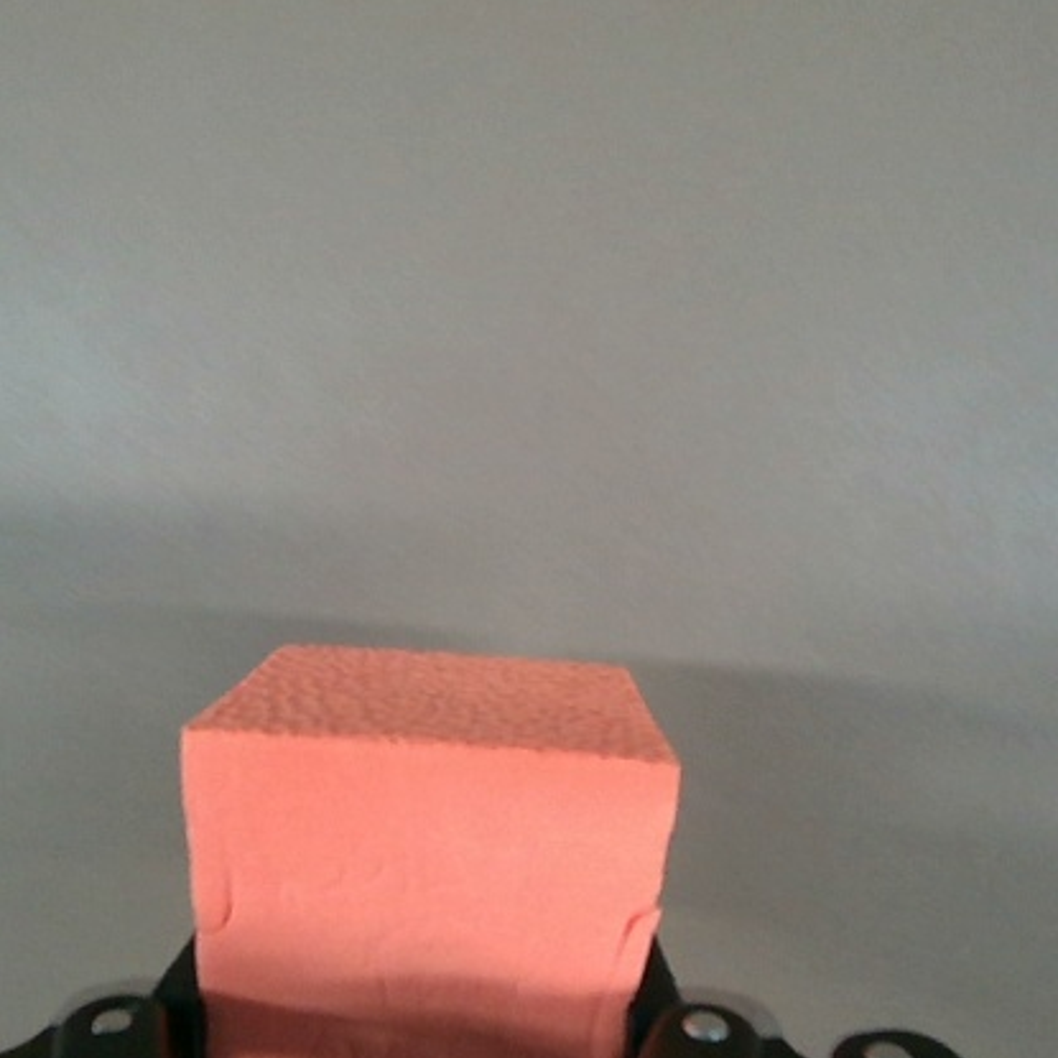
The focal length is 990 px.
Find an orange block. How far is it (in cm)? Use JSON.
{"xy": [427, 834], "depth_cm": 11.3}
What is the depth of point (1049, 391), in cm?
24.4
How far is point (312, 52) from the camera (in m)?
0.261
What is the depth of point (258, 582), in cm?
27.5
